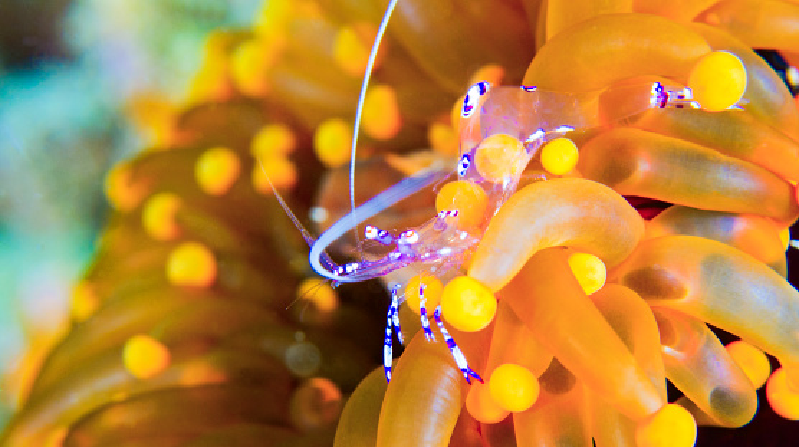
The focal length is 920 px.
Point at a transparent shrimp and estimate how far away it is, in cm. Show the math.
Location: (444, 229)
Opposite edges: (335, 283), (657, 82)
Span in pixels = sqrt((657 - 335)^2 + (283 - 82)^2) = 380 px
True span ≈ 1.9 cm
Distance from the camera = focal length * true span / span in pixels = 920 * 1.9 / 380 = 4.6 cm
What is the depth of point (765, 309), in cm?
4.2
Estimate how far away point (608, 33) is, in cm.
4.3
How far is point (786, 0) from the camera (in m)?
0.050
